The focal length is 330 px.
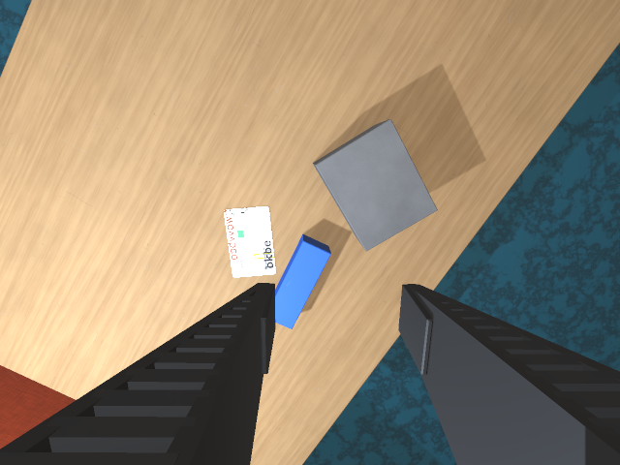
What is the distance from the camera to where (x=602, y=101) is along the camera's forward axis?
985 mm

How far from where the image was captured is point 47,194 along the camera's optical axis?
385 mm

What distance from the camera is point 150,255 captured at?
40.6 centimetres

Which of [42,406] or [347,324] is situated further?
[42,406]

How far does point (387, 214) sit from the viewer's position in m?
0.34

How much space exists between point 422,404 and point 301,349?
98.7 centimetres

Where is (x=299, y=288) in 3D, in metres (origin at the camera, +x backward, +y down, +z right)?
(-0.386, 0.064, -0.012)

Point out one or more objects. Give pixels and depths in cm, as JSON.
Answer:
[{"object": "box", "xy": [376, 184], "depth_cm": 32.8}, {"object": "card", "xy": [250, 241], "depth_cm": 40.6}, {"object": "block", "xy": [299, 279], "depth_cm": 38.3}]

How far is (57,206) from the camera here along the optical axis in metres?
0.39

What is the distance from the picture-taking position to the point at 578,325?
3.786 feet

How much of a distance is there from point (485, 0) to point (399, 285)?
33.0 centimetres

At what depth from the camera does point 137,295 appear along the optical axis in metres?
0.42

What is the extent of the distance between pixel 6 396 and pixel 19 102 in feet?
1.31

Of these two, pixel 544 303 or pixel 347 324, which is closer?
pixel 347 324

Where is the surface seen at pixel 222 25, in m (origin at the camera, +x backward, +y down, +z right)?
(-0.352, -0.218, -0.092)

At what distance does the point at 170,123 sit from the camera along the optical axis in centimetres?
37.2

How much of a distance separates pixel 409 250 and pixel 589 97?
3.250 feet

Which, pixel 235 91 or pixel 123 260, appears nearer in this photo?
pixel 235 91
